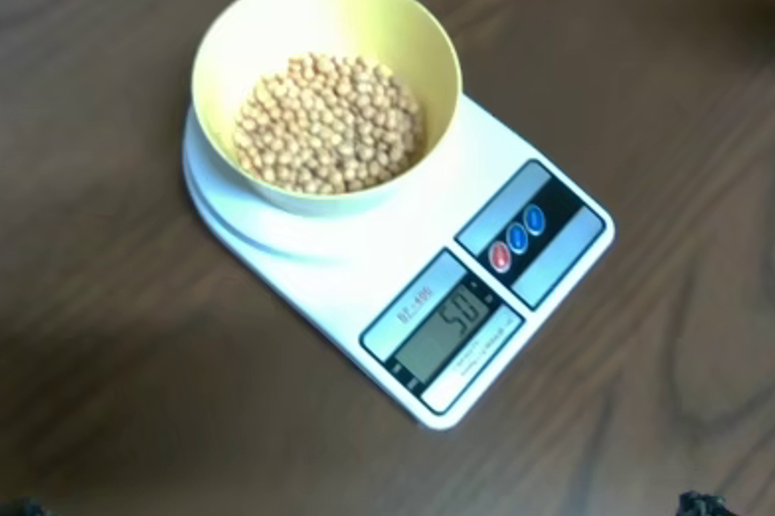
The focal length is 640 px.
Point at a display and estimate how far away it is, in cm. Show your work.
Pixel: (455, 321)
Edge pixels: (409, 372), (475, 295)
Apparent size = √((475 - 409)² + (372 - 295)²) = 101 px
Actual size ≈ 5.1 cm
Distance = focal length × actual size / apparent size = 640 × 5.1 / 101 = 32.3 cm
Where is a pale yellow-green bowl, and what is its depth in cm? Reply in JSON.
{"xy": [337, 14], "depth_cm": 31.7}
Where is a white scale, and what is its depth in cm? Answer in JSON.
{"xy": [430, 277], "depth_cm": 32.0}
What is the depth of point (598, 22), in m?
0.41
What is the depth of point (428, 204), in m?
0.33
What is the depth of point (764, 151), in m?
0.38
